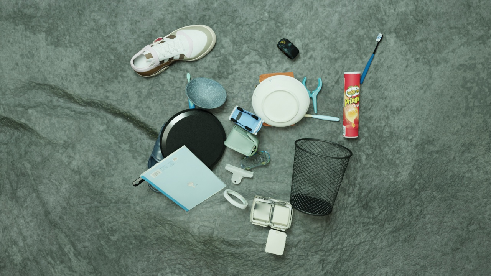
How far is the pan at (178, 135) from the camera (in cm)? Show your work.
Edges: (153, 147), (225, 146)
Real size ≈ 23.8 cm
Apparent size = √((225 - 153)² + (147 - 146)²) = 72 px
Focal length ≈ 350 px
Distance from the camera = focal length · real size / apparent size = 350 · 23.8 / 72 = 115.7 cm
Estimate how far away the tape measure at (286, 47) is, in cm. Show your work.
Edges: (279, 40), (296, 56)
Real size ≈ 7.4 cm
Apparent size = √((296 - 279)² + (56 - 40)²) = 23 px
Distance from the camera = focal length · real size / apparent size = 350 · 7.4 / 23 = 112.6 cm
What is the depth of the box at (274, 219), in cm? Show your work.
Edges: (278, 199), (266, 252)
Real size ≈ 18.9 cm
Apparent size = √((278 - 266)² + (252 - 199)²) = 54 px
Distance from the camera = focal length · real size / apparent size = 350 · 18.9 / 54 = 122.5 cm
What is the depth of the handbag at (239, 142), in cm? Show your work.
Edges: (228, 135), (257, 150)
Real size ≈ 11.0 cm
Apparent size = √((257 - 228)² + (150 - 135)²) = 33 px
Distance from the camera = focal length · real size / apparent size = 350 · 11.0 / 33 = 116.7 cm
